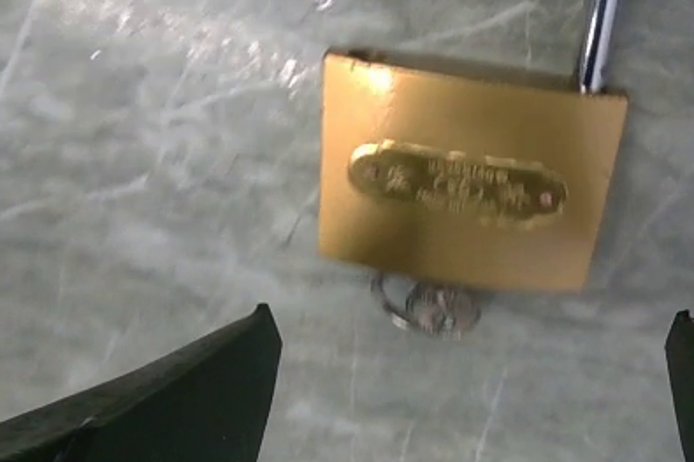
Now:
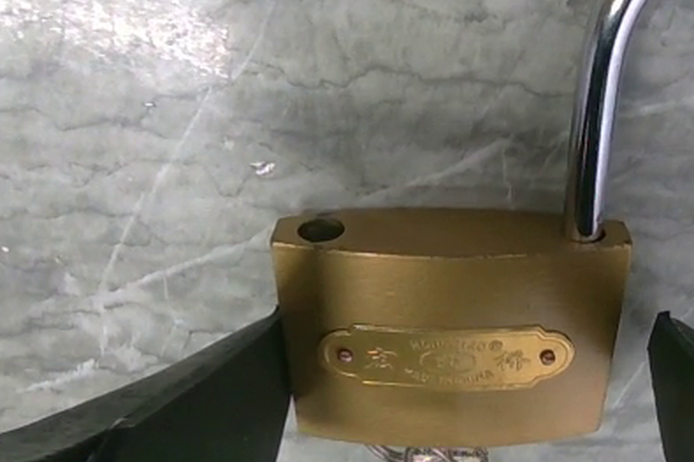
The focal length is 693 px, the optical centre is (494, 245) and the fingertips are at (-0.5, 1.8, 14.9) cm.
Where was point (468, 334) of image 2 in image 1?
[479, 162]
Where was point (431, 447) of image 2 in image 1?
[432, 288]
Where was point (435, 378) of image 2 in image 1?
[445, 204]
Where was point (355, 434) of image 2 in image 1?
[366, 256]
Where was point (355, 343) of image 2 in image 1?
[382, 158]
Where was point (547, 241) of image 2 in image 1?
[556, 88]
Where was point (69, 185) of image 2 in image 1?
[160, 0]
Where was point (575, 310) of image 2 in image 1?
[574, 157]
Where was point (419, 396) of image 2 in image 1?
[428, 221]
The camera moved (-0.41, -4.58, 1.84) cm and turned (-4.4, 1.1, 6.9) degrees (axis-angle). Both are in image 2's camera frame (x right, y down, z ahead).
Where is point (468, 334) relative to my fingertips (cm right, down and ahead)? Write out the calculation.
In image 1: (479, 162)
Lens distortion: small
Corrected for the turn = (479, 162) rotated by (4.4, -1.1, -6.9) degrees = (452, 111)
Disparity in y = 111 - 334 = -223 px
Pixels from centre = 111 - 245 = -134 px
Depth = (focal length · move down - pixels from centre · move ahead) / disparity = (693 · (-4.58) - (-134) · 1.84) / (-223) = (-3173.94 - (-246.56)) / (-223) = -2927.38 / (-223) = 13.1 cm
Right of the camera = (x - centre x) · depth / focal length = (468 - 494) · 13.1 / 693 = -0.5 cm
Down from the camera = (y - centre y) · depth / focal length = (334 - 245) · 13.1 / 693 = 1.7 cm
Offset = (right, down, depth) - fingertips = (-0.5, 1.7, 13.1) - (-0.5, 1.8, 14.9) = (0.0, -0.1, -1.8) cm
Between the fingers? maybe
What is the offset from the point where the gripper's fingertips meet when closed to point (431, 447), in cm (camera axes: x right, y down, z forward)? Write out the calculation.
In image 1: (432, 288)
Lens distortion: small
Corrected for the turn = (432, 288) rotated by (4.4, -1.1, -6.9) degrees = (421, 243)
Disparity in y = 243 - 447 = -204 px
Pixels from centre = 243 - 245 = -2 px
Depth = (focal length · move down - pixels from centre · move ahead) / disparity = (693 · (-4.58) - (-2) · 1.84) / (-204) = (-3173.94 - (-3.68)) / (-204) = -3170.26 / (-204) = 15.5 cm
Right of the camera = (x - centre x) · depth / focal length = (431 - 494) · 15.5 / 693 = -1.4 cm
Down from the camera = (y - centre y) · depth / focal length = (447 - 245) · 15.5 / 693 = 4.5 cm
Offset = (right, down, depth) - fingertips = (-1.4, 4.5, 15.5) - (-0.5, 1.8, 14.9) = (-0.9, 2.7, 0.6) cm
Between the fingers? no
